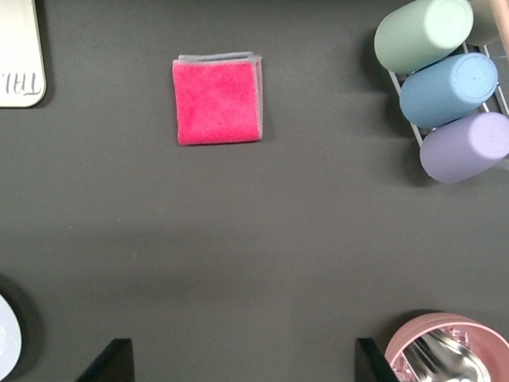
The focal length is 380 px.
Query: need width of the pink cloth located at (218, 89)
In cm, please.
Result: 11.9
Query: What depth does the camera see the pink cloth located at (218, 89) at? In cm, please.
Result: 52.5
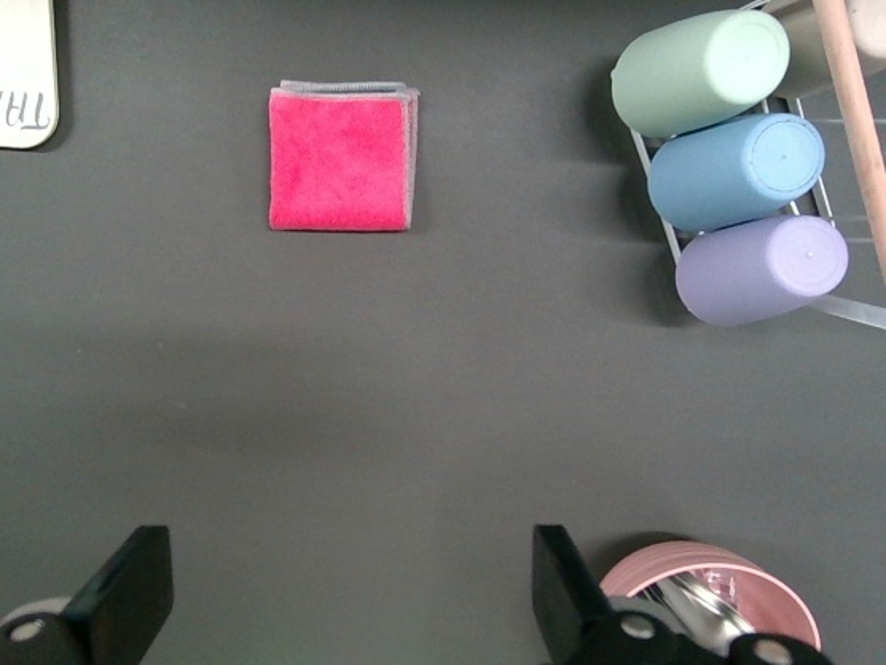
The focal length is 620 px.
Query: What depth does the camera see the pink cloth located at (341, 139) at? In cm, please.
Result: 51.2
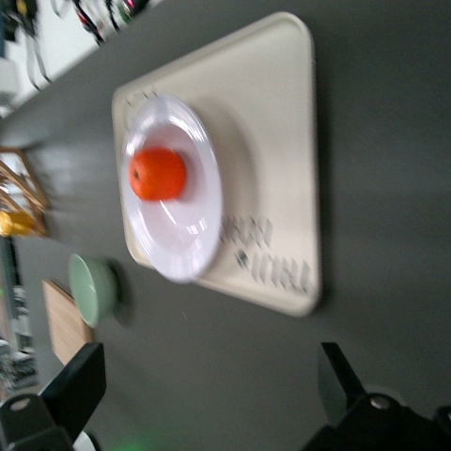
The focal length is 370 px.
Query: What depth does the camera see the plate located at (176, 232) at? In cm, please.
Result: 47.9
